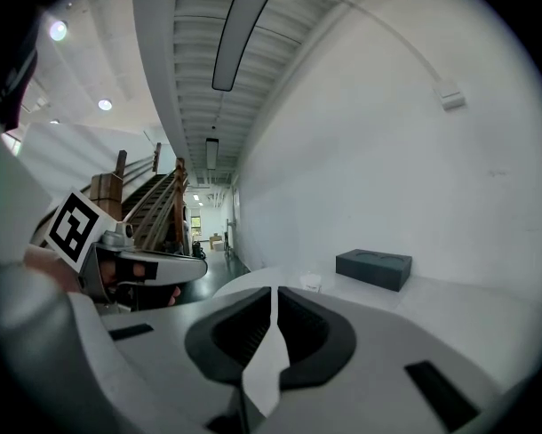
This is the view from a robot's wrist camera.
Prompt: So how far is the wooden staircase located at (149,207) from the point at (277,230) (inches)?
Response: 55.7in.

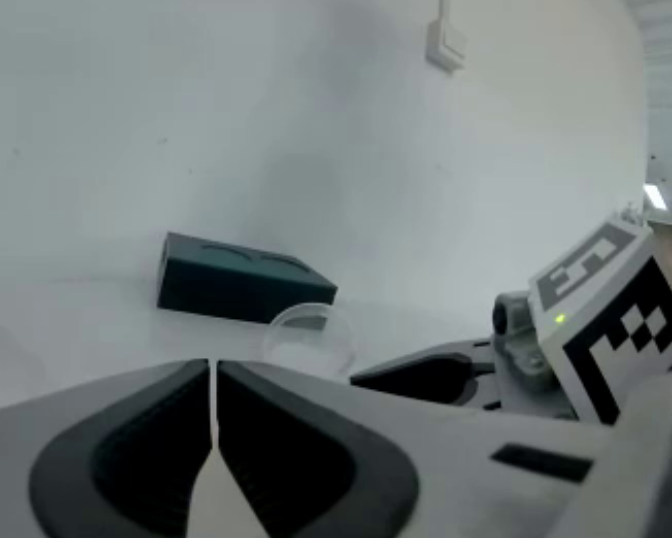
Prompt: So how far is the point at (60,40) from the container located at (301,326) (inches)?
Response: 22.7in.

